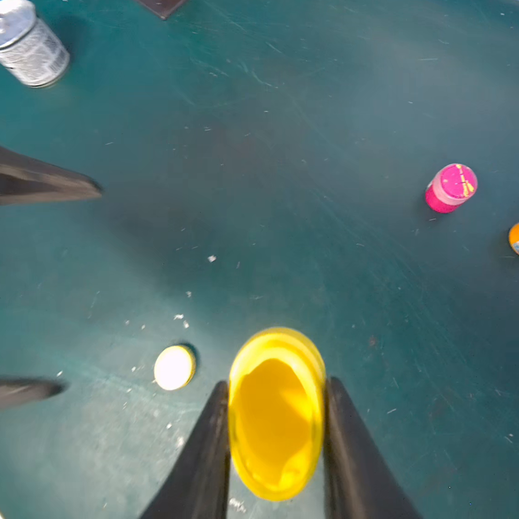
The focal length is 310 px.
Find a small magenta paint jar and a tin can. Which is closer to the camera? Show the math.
Small magenta paint jar: at (453, 184), depth ≈ 28.5 cm
Tin can: at (14, 35), depth ≈ 36.7 cm
Comparison: 28.5 < 36.7
Answer: small magenta paint jar
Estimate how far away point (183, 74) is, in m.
0.403
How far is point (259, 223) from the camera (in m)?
0.327
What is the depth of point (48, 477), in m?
0.267
